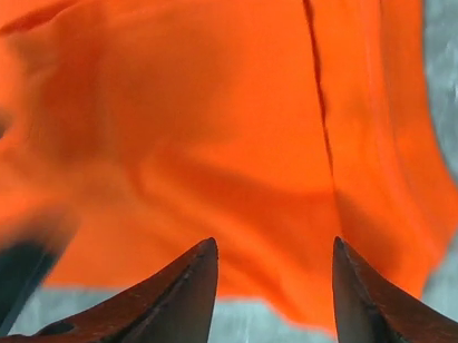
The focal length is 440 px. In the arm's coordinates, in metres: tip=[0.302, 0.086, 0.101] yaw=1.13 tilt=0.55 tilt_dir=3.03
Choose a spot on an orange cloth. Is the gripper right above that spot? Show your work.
Orange cloth: pixel (221, 86)
Spot straight below the gripper: (313, 174)
Offset right in the image ≈ -0.047 m
Offset up in the image ≈ 0.044 m
Image right, in the arm's axes = (cos(yaw), sin(yaw)) = (cos(1.13), sin(1.13)) = (0.427, 0.904)
Image up, in the arm's axes = (-sin(yaw), cos(yaw)) = (-0.904, 0.427)
Move = offset right × image right + offset up × image up = -0.047 × (0.427, 0.904) + 0.044 × (-0.904, 0.427) = (-0.060, -0.024) m
Target = tip + move = (0.302, 0.086) + (-0.060, -0.024) = (0.242, 0.062) m
Distance to move = √((-0.060)² + (-0.024)²) = 0.065 m
Lined up (within 0.02 m)? 0.065 ≥ 0.02, so no
